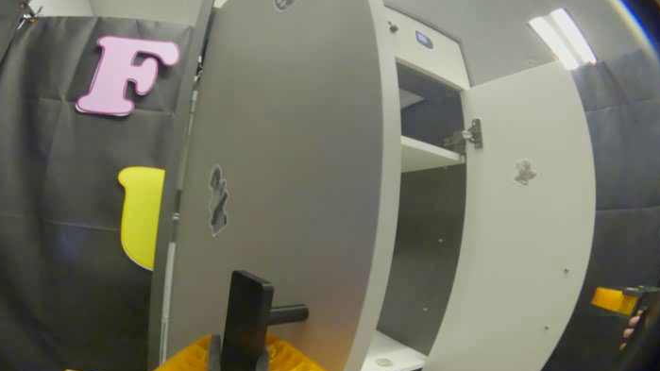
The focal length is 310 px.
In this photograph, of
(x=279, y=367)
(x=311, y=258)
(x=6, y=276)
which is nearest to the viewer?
(x=279, y=367)

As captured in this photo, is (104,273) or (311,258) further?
(104,273)

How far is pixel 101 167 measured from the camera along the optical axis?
399 mm

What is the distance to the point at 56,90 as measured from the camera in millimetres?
347

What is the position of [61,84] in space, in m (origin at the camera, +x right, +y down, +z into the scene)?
(-0.458, -0.222, 0.353)

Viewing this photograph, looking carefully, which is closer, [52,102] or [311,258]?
[311,258]

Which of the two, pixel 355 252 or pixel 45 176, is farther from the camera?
pixel 45 176

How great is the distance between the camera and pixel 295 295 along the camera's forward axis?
123 millimetres

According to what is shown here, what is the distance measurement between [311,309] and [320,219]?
4.2 centimetres

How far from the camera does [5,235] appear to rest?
276 mm

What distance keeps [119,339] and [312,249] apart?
1.711 ft

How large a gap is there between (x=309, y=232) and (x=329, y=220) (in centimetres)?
1.3

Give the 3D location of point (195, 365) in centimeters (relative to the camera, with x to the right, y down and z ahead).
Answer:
(-4.5, 8.0, 8.9)

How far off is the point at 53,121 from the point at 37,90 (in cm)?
8.9

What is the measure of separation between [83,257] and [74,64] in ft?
1.356

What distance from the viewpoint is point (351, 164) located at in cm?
11.5

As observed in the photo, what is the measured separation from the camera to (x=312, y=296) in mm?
116

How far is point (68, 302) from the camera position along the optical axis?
1.097ft

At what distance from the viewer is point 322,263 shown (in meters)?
0.116

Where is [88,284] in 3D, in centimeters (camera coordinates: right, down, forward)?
(-39.4, 19.8, 36.3)

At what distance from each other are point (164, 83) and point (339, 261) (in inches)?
20.71

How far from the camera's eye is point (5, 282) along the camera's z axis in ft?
0.852

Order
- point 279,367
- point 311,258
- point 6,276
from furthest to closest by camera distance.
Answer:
point 6,276
point 311,258
point 279,367
